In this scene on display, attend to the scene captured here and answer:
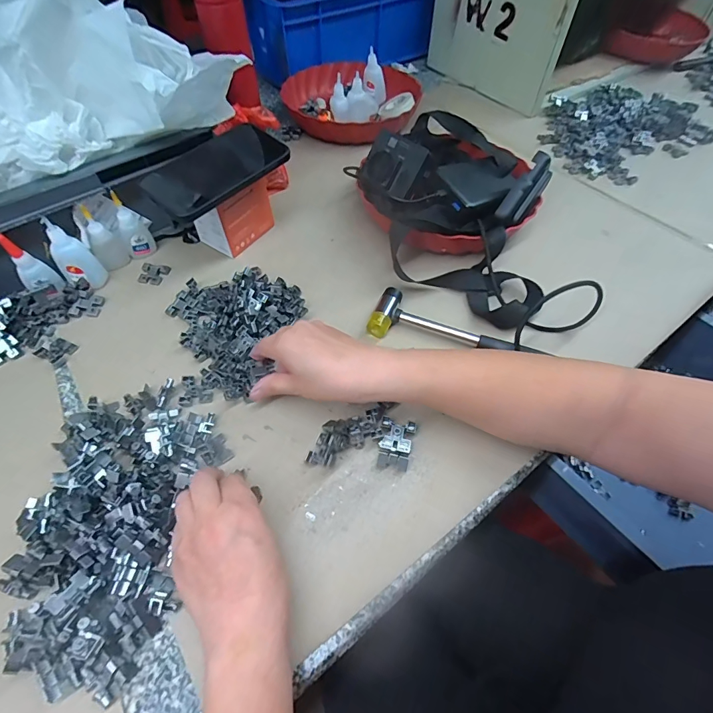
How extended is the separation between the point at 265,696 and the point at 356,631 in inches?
3.43

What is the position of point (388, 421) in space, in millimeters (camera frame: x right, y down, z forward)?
(30, 61, 375)

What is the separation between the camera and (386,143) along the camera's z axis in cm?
53.8

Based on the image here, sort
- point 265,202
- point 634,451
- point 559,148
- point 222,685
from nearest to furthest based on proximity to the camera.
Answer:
point 222,685 < point 634,451 < point 265,202 < point 559,148

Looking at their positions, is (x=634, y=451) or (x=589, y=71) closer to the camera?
(x=634, y=451)

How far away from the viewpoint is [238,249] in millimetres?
530

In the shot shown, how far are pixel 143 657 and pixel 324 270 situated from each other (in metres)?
0.420

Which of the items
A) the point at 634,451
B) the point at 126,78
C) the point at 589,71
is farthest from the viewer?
the point at 589,71

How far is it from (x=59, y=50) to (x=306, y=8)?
0.535 m

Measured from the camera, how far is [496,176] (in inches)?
21.60

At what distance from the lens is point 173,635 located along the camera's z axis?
0.960 ft

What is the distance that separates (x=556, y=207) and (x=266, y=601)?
0.620 metres

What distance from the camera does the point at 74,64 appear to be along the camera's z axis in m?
0.388

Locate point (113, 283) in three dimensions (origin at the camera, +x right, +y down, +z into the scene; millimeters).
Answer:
(-304, -92, 502)

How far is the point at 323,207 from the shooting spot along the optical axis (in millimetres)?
608

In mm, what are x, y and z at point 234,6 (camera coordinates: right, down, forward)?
(-167, -479, 548)

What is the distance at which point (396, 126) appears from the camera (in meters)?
0.691

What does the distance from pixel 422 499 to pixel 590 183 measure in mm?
588

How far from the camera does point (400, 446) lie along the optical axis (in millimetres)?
363

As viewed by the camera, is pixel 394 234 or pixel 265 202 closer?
pixel 394 234

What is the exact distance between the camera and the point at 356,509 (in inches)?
13.51

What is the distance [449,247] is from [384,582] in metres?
0.382
